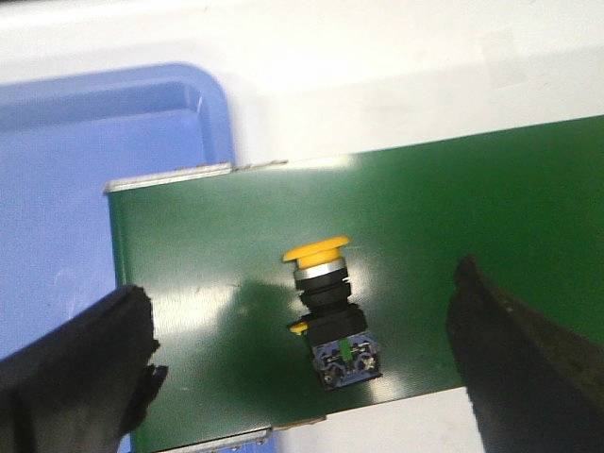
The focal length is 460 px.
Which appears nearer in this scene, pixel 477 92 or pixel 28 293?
pixel 28 293

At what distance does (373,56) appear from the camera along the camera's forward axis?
0.36 metres

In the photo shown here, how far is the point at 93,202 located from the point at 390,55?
247 millimetres

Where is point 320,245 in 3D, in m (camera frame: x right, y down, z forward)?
(0.010, 0.023, 0.259)

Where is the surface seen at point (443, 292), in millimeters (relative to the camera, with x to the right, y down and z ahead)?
(82, 51, 271)

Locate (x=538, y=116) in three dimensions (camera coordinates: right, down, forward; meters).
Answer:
(0.181, -0.068, 0.358)

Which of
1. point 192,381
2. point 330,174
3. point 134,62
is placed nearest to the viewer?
point 192,381

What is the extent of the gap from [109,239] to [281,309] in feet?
0.47

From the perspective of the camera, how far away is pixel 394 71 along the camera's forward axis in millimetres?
361

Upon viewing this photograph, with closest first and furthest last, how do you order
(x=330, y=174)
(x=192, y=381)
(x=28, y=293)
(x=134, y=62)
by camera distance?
(x=192, y=381), (x=330, y=174), (x=28, y=293), (x=134, y=62)

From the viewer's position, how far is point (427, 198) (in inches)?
11.00

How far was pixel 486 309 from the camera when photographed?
3.80 inches

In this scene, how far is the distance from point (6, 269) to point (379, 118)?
287 mm

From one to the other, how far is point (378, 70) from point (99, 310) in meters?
0.31

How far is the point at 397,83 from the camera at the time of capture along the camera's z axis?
0.36 m

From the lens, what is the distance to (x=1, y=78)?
337mm

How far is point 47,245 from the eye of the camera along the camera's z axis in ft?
1.06

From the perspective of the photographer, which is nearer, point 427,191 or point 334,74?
point 427,191

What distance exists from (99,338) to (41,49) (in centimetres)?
32.8

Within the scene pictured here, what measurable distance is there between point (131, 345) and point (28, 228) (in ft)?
0.89

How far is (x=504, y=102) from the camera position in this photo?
1.179 feet

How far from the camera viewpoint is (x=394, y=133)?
1.152 ft

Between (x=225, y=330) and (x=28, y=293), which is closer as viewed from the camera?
(x=225, y=330)
